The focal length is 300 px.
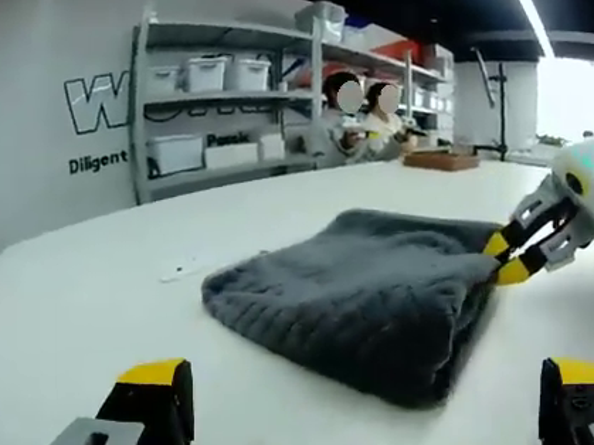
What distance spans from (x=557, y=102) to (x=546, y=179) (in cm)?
578.3

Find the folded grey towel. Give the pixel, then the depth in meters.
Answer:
(366, 311), 0.175 meters

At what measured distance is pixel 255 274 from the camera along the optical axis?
29.7 cm

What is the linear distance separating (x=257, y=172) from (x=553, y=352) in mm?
2920

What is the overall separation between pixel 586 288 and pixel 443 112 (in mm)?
4512

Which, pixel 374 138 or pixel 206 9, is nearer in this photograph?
pixel 374 138

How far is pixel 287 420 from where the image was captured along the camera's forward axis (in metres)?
0.152

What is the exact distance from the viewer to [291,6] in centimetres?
272.7

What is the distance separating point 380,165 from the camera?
52.96 inches

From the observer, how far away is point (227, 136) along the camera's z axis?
272.7 cm

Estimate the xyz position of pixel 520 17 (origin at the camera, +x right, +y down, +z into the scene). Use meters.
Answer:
(3.031, -3.137, 2.709)

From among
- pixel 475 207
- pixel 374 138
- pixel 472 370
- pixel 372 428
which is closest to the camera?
pixel 372 428

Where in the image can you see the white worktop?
[90,303]

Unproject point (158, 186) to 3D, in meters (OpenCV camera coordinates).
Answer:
(-0.968, -0.246, 1.907)

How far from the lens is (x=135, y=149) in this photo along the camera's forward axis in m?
2.214

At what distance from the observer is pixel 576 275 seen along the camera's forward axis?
0.781 feet

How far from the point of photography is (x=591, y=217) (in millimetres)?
172

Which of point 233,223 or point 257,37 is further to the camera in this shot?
point 257,37

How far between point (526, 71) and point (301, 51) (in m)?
4.377
